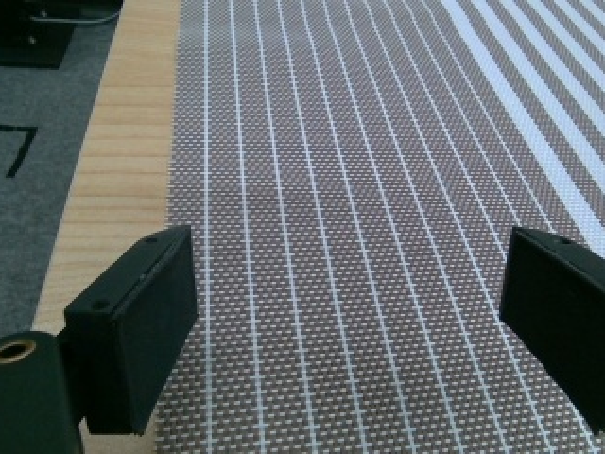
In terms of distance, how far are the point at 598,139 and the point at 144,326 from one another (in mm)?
213

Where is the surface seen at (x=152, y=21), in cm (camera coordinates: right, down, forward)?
(-7.2, -9.8, 19.6)

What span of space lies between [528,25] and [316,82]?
157mm

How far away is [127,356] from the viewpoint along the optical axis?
0.066 meters

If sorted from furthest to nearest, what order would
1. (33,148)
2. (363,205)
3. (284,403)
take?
(33,148)
(363,205)
(284,403)

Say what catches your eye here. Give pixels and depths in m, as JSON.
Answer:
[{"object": "placemat", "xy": [367, 171], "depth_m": 0.158}]

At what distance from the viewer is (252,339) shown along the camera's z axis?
116 millimetres

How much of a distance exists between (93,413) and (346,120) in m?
0.141

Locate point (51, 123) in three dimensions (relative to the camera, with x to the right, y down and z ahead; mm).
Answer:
(-613, -252, 1016)

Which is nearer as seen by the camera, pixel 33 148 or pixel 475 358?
pixel 475 358

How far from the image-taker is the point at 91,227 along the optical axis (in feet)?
0.428

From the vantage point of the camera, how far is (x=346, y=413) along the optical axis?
0.108 m

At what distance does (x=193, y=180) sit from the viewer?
0.477ft

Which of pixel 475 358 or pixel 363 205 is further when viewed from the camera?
pixel 363 205

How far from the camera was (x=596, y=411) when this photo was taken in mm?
68

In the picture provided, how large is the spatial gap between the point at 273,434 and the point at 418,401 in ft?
0.133

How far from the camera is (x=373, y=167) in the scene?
0.524ft

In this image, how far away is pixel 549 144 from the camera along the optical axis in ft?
0.597
